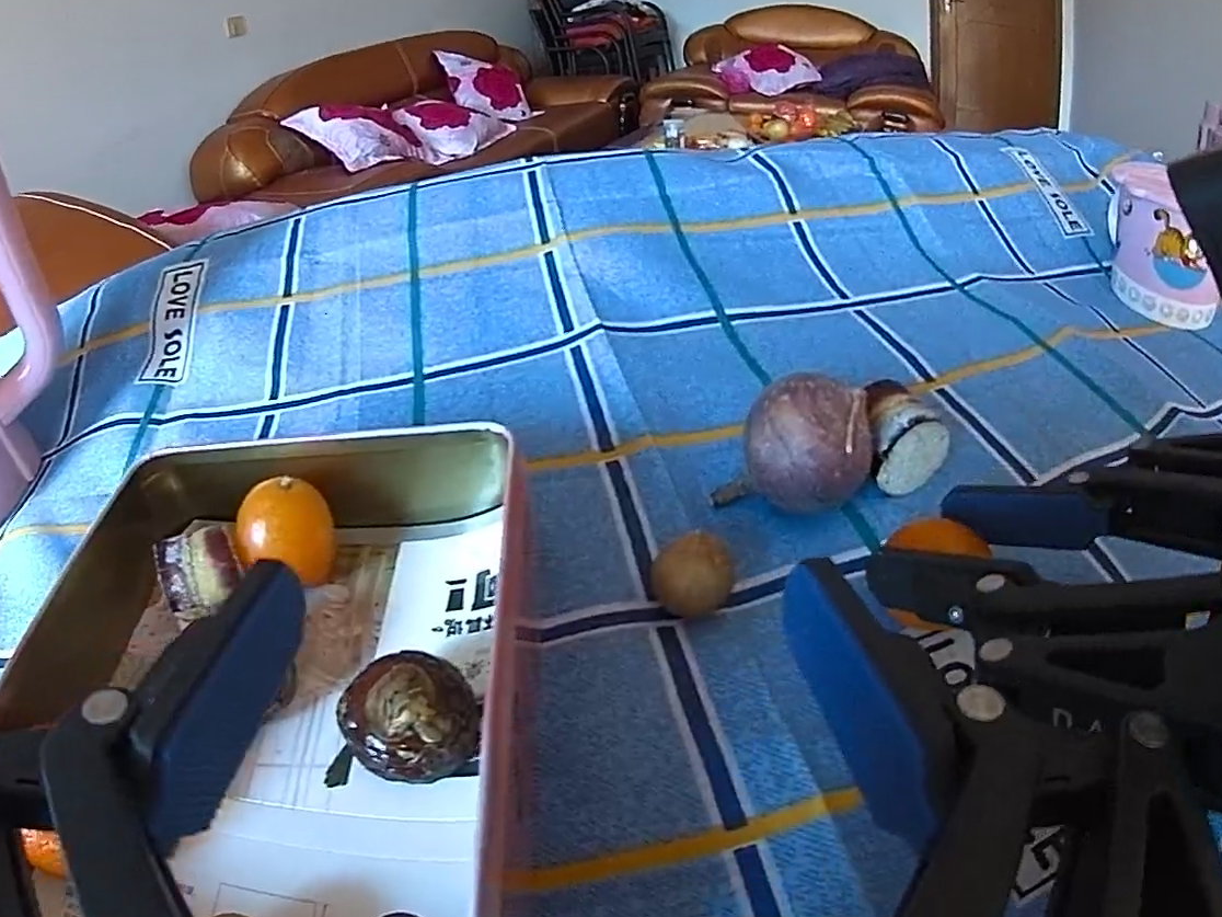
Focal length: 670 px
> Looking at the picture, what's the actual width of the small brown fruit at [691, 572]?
Maybe 0.025 m.
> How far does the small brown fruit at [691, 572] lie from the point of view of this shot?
It's 0.186 m away.
